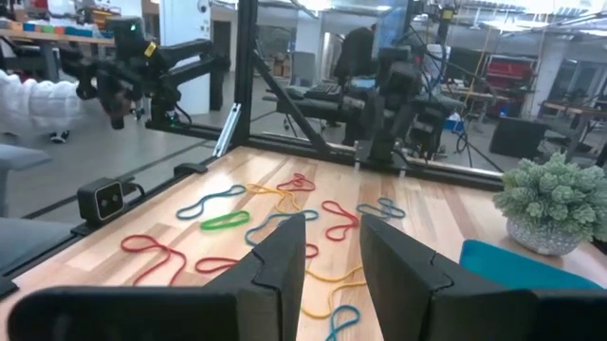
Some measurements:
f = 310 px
Q1. If the gripper moves 10 cm straight forward, do its fingertips overshoot the position level with the spiky green plant? Reply YES or NO.
A1. NO.

Q2. Straight-line from the fingertips, is the teal bin at (515, 271) at most 22 cm away? Reply YES or NO.
A2. NO.

Q3. If we want the gripper farther from the spiky green plant, do we nudge it right or left?
A3. left

Q4. The spiky green plant stays where it is. Does the teal bin at (515, 271) need to move up or down in the image to get there?
A4. up

